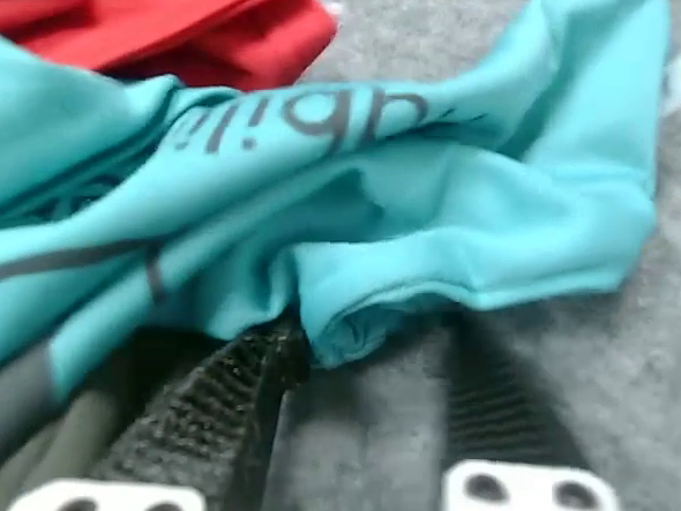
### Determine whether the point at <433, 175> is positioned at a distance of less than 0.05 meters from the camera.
no

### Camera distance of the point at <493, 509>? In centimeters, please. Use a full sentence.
In this image, the depth of the point at <493, 509> is roughly 7.4 centimeters.

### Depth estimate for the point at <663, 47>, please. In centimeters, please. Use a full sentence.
The camera is separated from the point at <663, 47> by 11.5 centimeters.

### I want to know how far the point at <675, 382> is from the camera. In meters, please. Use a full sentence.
The camera is separated from the point at <675, 382> by 0.117 meters.

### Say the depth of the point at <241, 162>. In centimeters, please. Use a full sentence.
The point at <241, 162> has a depth from the camera of 9.5 centimeters.

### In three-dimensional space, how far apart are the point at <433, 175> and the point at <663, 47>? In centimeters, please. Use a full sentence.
The segment joining the point at <433, 175> and the point at <663, 47> has a length of 5.9 centimeters.

